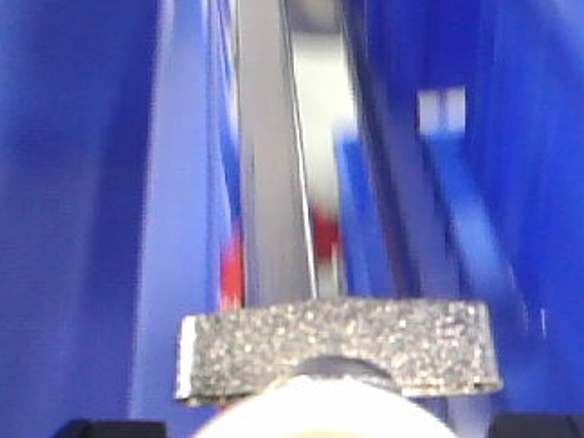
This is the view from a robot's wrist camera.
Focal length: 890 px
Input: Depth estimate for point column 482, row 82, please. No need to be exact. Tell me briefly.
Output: Point column 482, row 82 sits 49 centimeters from the camera.
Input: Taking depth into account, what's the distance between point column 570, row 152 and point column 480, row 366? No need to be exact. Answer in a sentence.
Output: From point column 570, row 152 to point column 480, row 366 it is 27 centimeters.
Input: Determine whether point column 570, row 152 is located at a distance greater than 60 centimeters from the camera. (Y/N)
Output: N
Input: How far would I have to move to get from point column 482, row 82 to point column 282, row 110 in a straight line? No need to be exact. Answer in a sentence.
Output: The real-world distance between point column 482, row 82 and point column 282, row 110 is approximately 14 centimeters.
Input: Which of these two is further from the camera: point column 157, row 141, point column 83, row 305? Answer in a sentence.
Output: Comparing how far point column 157, row 141 and point column 83, row 305 are from the camera, the farther is point column 83, row 305.
